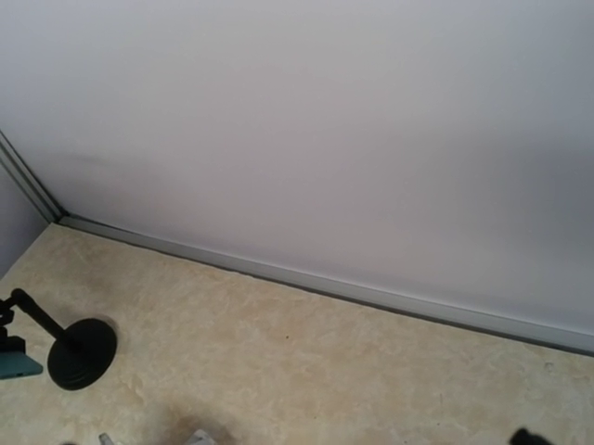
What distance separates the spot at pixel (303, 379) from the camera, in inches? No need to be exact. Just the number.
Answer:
21
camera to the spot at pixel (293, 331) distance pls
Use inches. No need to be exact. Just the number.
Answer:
23
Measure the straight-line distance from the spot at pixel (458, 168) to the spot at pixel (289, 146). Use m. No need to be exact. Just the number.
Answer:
0.17
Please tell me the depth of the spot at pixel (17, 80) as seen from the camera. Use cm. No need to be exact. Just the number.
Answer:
64
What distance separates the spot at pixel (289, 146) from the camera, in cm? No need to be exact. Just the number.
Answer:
48
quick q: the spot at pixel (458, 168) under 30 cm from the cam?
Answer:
No.
